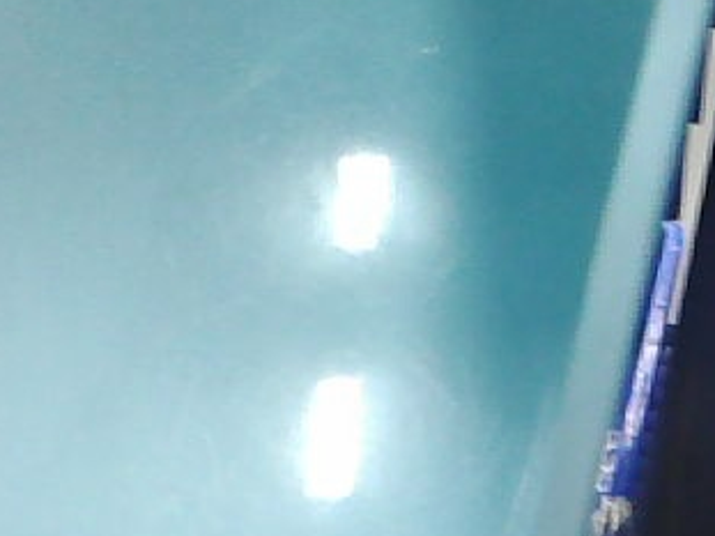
Depth of the teal wall at (x=77, y=277) from the viewer?
21.6 centimeters.

Guess how far the spot at pixel (x=297, y=530) is from the lens.
19.3 centimeters.

I'd like the distance from the camera to the spot at pixel (x=490, y=270).
20.6 centimeters.

what is distance of the spot at pixel (x=168, y=258) to the camera
21.5 centimeters.

How far off is the spot at pixel (x=125, y=148) from the teal wall at (x=77, y=277)?
2.6 centimeters.

